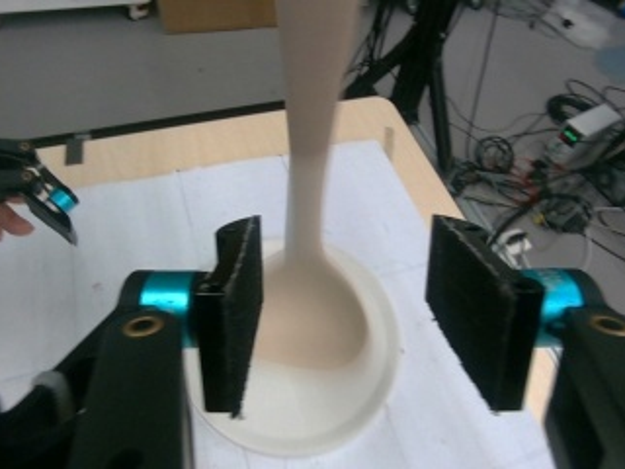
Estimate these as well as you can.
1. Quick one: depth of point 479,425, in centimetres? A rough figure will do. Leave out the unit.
38
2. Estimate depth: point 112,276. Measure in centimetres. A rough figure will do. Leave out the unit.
42
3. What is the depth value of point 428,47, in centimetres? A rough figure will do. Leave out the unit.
125
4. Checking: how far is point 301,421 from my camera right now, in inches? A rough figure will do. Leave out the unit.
14
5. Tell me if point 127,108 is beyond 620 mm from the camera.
yes
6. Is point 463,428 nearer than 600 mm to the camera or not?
yes
